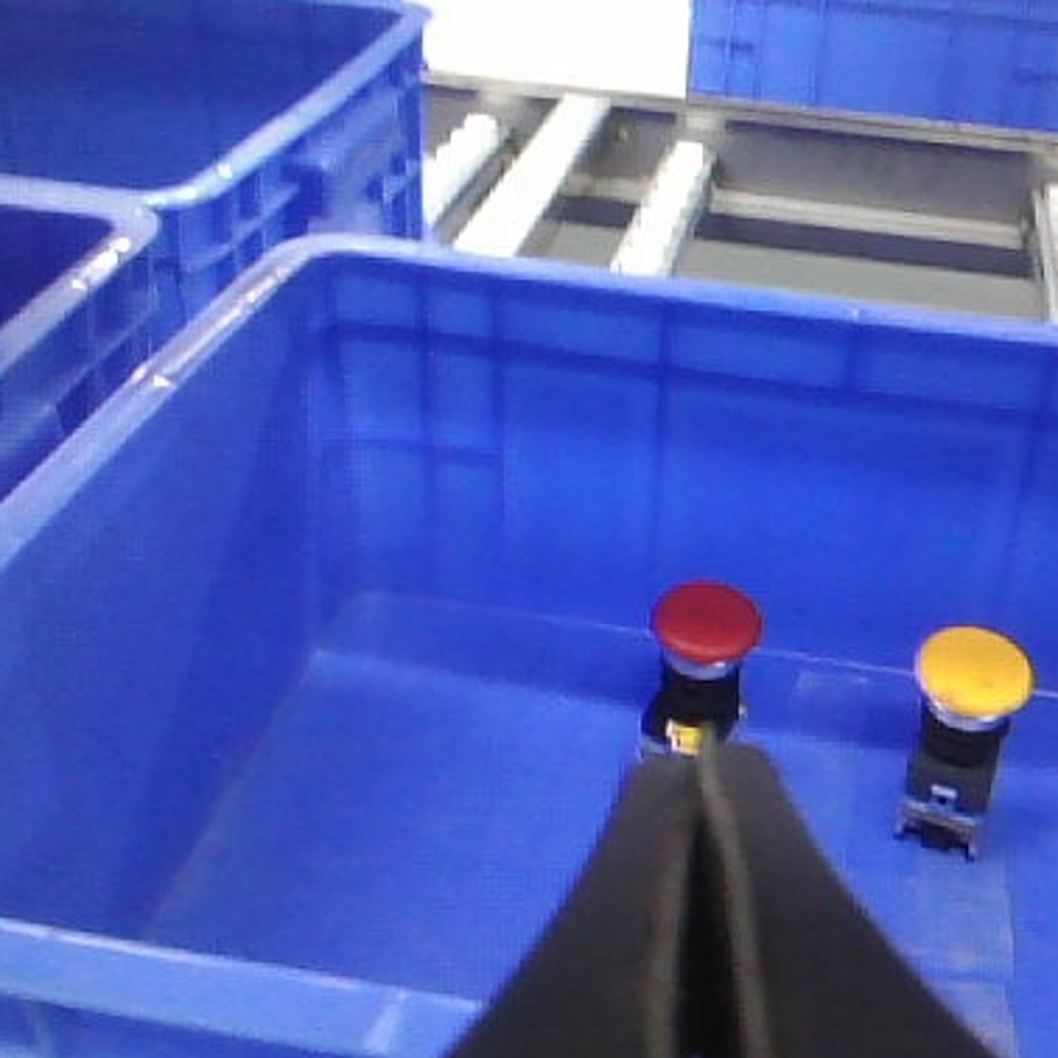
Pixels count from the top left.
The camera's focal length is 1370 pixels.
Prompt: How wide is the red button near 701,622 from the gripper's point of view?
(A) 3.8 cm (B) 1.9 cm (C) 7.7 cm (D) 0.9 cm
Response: A

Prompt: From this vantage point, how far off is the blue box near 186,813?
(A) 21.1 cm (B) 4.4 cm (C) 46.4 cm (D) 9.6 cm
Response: C

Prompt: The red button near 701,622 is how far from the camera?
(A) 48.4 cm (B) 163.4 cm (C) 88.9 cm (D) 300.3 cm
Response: A

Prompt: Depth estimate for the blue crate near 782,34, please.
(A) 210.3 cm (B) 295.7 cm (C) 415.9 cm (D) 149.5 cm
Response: D

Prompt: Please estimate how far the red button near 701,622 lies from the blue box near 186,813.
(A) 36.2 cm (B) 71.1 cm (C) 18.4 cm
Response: C

